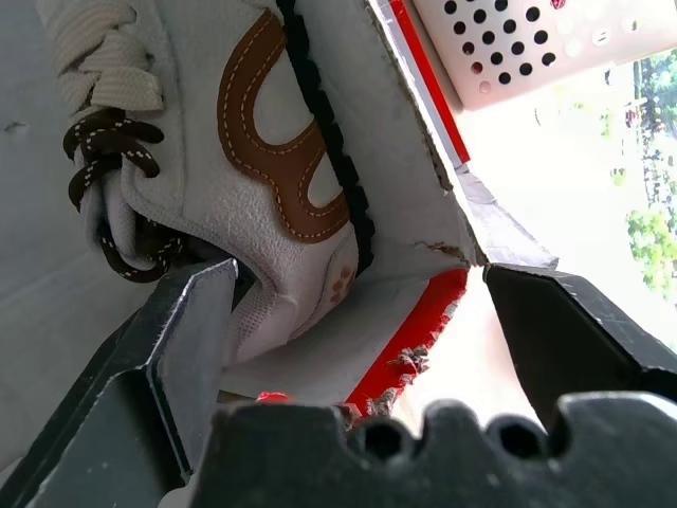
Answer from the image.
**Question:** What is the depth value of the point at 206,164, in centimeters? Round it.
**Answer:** 11

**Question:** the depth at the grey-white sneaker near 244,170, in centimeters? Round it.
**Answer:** 11

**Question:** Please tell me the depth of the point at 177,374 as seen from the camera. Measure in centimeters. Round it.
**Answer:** 7

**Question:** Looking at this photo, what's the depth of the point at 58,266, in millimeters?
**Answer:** 133

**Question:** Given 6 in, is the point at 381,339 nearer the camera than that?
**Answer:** Yes

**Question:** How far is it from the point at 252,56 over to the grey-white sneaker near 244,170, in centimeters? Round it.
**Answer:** 3

